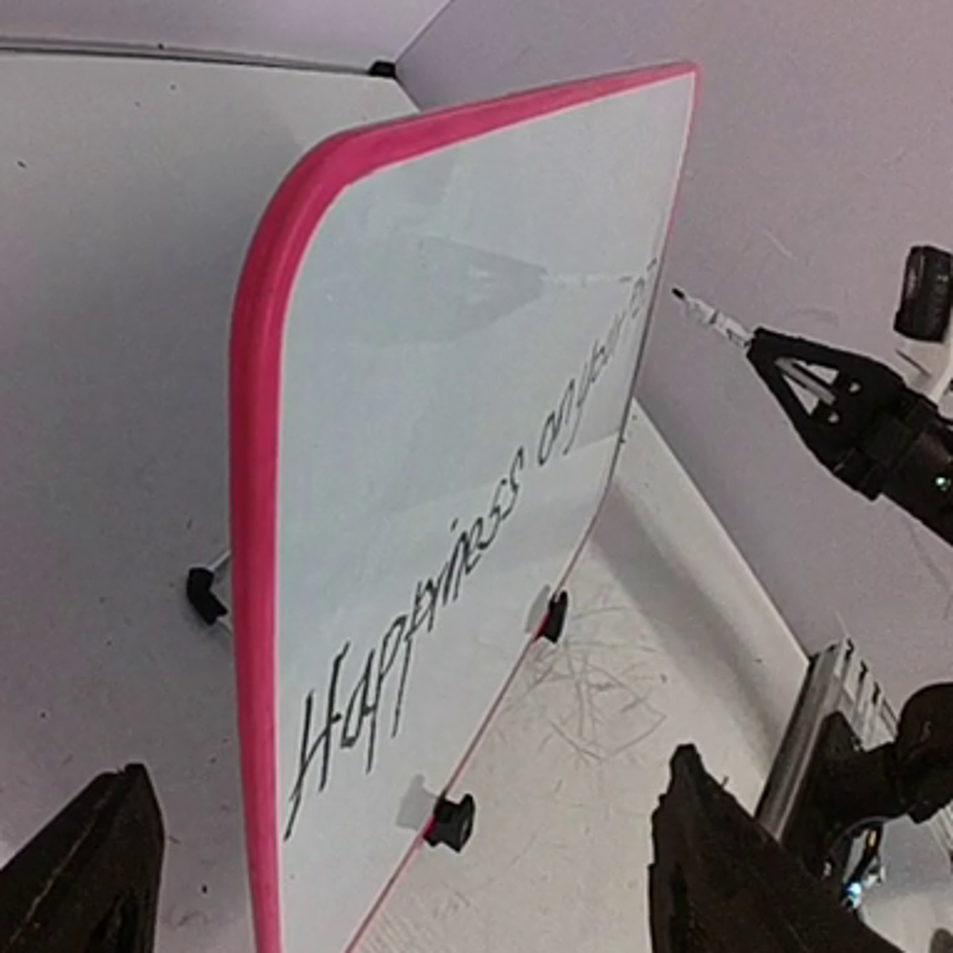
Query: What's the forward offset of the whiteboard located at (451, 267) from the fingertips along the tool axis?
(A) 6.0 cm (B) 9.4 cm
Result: (B)
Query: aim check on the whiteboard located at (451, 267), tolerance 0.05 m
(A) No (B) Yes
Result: (B)
